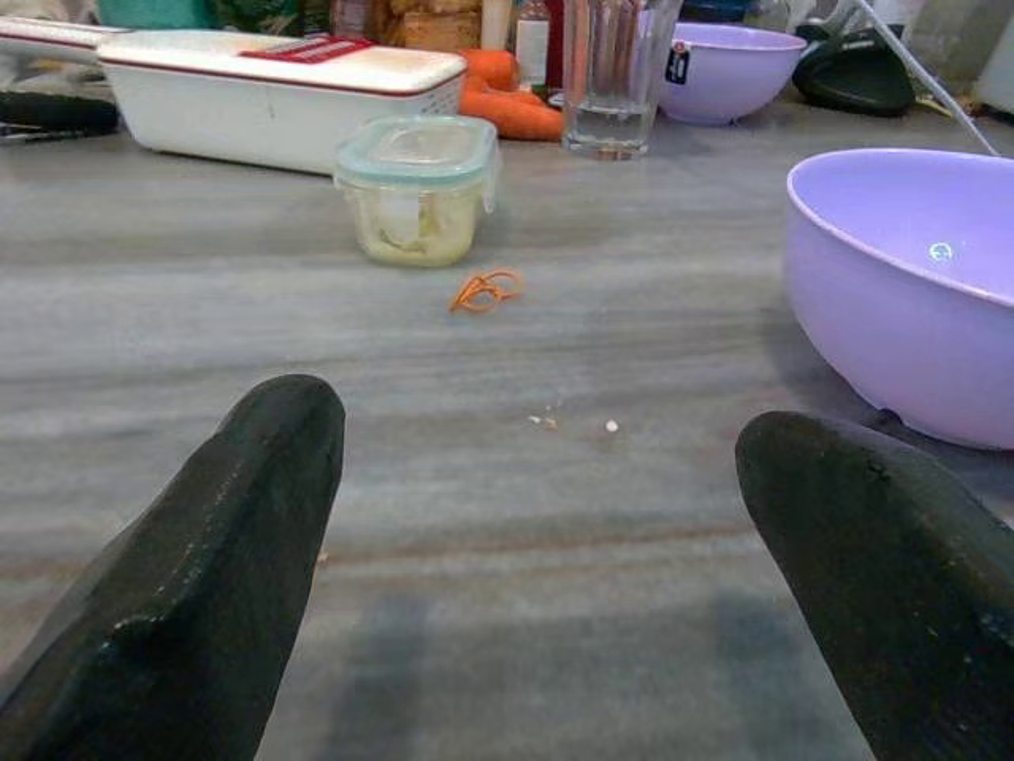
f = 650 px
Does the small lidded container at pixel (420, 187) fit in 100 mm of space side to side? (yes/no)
Yes.
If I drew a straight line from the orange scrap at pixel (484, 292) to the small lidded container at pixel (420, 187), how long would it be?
~50 mm.
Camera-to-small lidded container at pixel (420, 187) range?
~261 mm.
